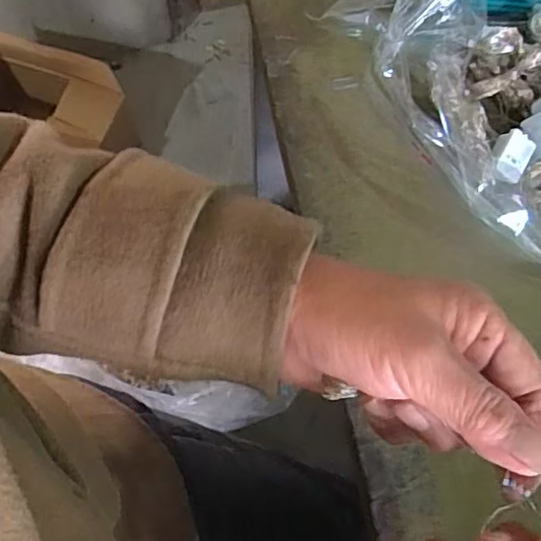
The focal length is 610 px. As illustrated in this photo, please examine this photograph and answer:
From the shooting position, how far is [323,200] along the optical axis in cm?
36.3

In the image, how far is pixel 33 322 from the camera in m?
0.266

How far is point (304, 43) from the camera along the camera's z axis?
0.405 meters

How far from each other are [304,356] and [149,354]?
0.226 ft

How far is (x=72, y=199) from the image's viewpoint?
0.846 feet

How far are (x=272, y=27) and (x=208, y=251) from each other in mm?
234

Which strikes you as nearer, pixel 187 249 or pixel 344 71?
pixel 187 249

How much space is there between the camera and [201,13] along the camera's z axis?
51.42 inches

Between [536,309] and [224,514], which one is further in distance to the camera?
[224,514]

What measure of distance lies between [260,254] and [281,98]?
0.599 feet

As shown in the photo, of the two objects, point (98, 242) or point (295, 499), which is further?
point (295, 499)

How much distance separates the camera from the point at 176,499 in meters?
0.406

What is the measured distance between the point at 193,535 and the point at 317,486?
0.128m

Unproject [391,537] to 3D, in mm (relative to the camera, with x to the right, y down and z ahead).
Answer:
(60, 131, 297)

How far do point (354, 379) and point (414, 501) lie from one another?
10.9 centimetres

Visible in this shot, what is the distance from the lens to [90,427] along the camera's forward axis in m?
0.382

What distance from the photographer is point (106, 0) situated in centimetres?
111.1

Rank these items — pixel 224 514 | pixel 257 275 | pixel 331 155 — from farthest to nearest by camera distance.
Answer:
1. pixel 224 514
2. pixel 331 155
3. pixel 257 275

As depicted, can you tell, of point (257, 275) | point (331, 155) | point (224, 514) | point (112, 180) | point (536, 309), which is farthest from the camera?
point (224, 514)

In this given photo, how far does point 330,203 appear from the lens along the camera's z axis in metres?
0.362

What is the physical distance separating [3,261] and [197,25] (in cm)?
115.7

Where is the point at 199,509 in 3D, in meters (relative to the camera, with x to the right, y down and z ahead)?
(-0.051, 0.171, 0.433)

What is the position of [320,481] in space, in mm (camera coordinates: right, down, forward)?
(41, 173, 495)
